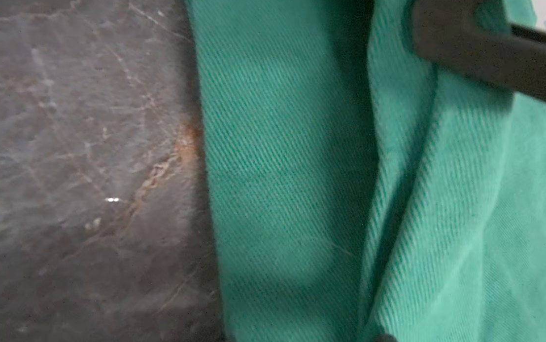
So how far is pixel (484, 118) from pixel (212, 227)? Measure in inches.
That's roughly 3.5 inches.
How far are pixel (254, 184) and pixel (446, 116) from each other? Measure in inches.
Around 2.4 inches, point to point.
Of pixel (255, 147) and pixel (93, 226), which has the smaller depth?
Pixel (93, 226) is nearer.
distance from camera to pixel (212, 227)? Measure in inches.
4.3 inches or so.
